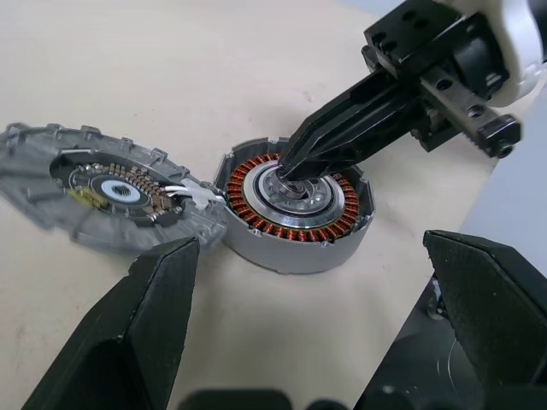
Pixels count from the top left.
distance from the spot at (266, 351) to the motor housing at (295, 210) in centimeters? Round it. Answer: 7 centimeters or so.
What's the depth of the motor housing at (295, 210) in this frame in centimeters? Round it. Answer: Somewhere near 18 centimeters.
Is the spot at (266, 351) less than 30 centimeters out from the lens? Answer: Yep
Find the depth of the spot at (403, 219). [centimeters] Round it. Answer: The camera is 23 centimeters from the spot at (403, 219).
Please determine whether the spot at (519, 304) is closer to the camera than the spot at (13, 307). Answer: Yep
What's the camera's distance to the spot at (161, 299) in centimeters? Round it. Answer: About 7 centimeters from the camera.
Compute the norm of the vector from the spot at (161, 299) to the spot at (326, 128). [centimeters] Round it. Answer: ~12 centimeters
